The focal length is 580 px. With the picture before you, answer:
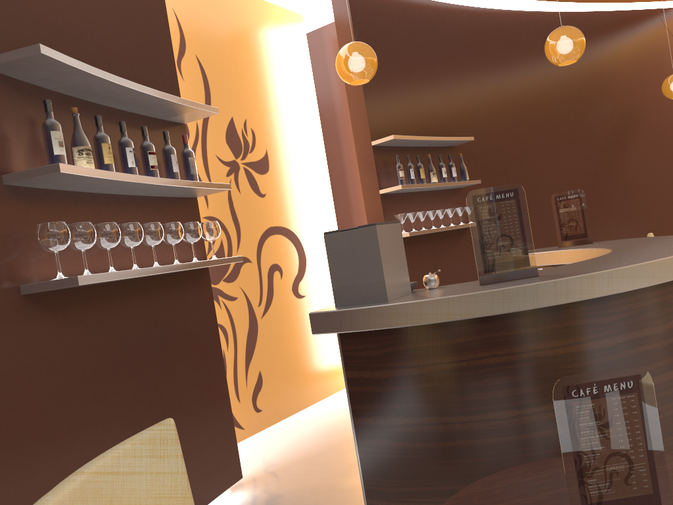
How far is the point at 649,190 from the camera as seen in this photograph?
744 centimetres

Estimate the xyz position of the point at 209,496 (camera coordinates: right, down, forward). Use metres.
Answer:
(-0.69, 1.34, 3.19)

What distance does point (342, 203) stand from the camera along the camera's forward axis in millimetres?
6442

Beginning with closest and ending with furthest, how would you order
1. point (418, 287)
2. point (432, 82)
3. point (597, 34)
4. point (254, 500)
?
point (254, 500) < point (418, 287) < point (432, 82) < point (597, 34)

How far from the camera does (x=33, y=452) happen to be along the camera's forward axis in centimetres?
213

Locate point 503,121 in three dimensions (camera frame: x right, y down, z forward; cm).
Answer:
(190, -148, 661)

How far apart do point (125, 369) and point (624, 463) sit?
220 centimetres

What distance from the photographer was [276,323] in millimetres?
5061

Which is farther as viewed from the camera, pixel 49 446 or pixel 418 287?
pixel 418 287

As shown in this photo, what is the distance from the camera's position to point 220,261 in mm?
3177

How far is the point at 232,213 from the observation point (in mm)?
4804

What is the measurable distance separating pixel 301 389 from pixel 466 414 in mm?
3035

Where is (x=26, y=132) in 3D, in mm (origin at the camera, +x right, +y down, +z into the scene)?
(-1257, -486, 2364)

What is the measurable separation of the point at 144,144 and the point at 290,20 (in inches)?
135

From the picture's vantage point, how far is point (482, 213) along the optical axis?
2531 millimetres

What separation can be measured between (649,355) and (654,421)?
138 cm

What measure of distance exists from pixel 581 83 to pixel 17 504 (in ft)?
23.7

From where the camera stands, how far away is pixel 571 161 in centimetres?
705

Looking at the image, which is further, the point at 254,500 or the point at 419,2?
the point at 419,2

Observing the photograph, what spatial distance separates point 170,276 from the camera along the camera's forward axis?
3.16 meters

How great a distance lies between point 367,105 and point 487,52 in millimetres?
2114

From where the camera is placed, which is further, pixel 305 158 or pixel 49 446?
pixel 305 158

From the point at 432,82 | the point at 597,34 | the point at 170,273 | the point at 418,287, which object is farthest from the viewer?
the point at 597,34
